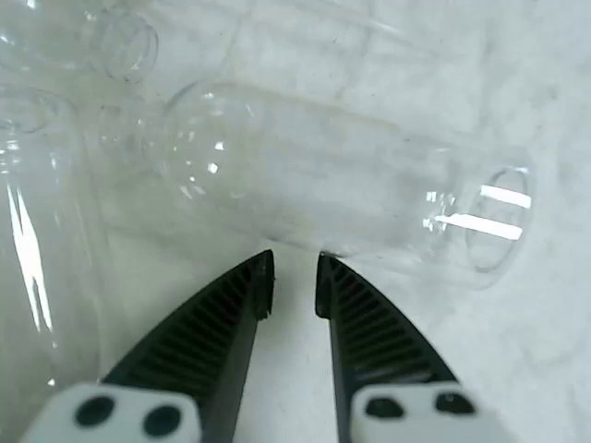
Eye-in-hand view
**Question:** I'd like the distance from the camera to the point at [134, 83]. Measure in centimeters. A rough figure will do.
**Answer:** It's 15 centimeters away.

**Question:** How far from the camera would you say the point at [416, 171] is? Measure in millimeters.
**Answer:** It's roughly 163 millimeters from the lens.

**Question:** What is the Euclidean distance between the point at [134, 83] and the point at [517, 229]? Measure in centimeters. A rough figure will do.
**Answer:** 16 centimeters

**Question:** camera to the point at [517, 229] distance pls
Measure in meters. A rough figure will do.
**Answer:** The depth is 0.17 meters.

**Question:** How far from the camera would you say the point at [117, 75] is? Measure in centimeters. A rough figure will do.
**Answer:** Its depth is about 15 centimeters.

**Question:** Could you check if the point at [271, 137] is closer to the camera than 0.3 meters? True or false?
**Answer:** true

